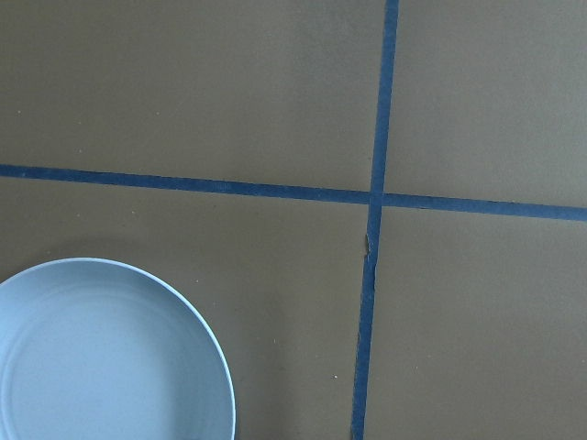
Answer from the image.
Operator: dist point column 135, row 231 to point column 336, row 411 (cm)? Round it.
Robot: 21 cm.
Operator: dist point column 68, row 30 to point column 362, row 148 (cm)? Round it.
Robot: 26 cm.
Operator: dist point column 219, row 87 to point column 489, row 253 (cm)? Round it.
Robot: 25 cm.
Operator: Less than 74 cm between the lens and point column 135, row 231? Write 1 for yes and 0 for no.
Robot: 1
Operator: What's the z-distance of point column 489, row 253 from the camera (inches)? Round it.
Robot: 13 in.
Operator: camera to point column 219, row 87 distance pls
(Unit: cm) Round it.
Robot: 34 cm.
